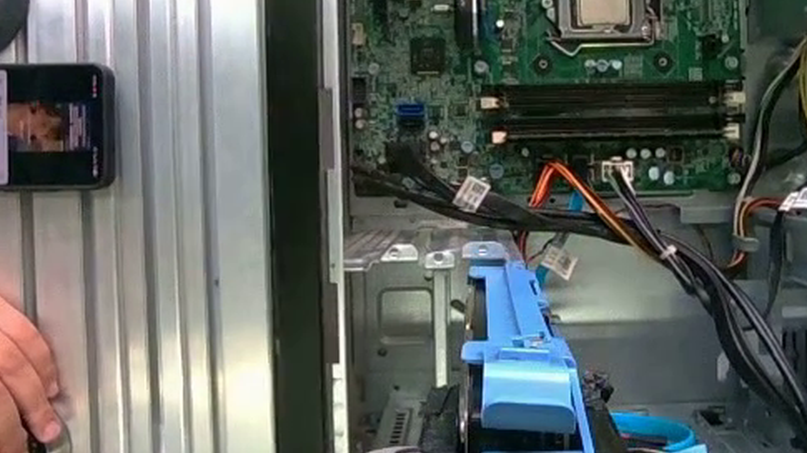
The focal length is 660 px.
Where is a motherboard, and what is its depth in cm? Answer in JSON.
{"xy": [544, 9], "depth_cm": 40.5}
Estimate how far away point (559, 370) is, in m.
0.126
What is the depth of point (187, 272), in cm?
42.1
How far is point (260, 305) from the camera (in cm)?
42.1
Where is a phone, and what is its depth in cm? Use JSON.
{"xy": [27, 125], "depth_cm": 40.8}
